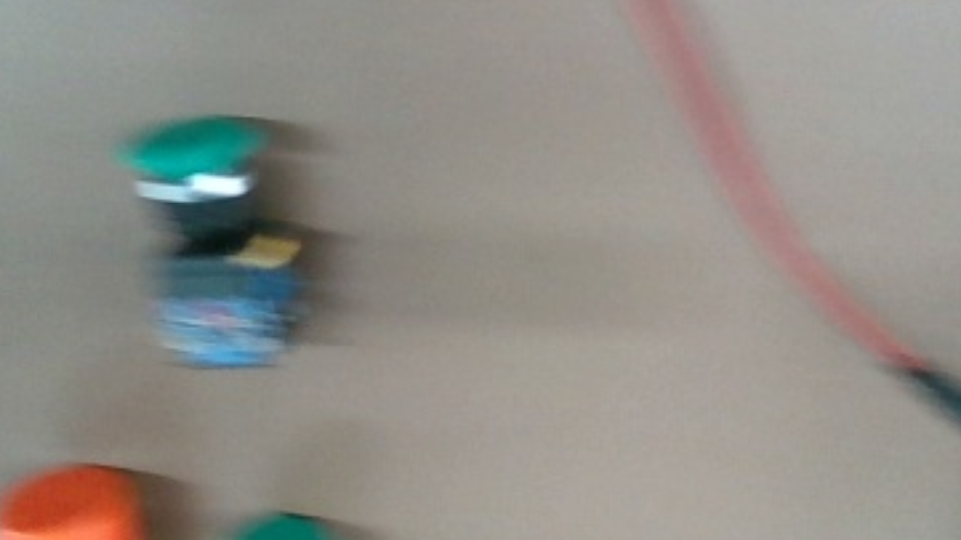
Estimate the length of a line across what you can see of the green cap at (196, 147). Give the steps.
Real size ≈ 4.3 cm
Endpoints: (127, 162), (265, 134)
Apparent size = √((265 − 127)² + (162 − 134)²) = 141 px
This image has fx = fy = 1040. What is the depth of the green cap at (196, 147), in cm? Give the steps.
Distance from the camera = focal length × real size ÷ apparent size = 1040 × 4.3 ÷ 141 = 31.7 cm
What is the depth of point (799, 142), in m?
0.32
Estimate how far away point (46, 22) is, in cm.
33.4
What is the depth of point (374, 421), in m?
0.37
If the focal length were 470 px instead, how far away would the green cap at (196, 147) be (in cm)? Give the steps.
Distance from the camera = focal length × real size ÷ apparent size = 470 × 4.3 ÷ 141 = 14.3 cm
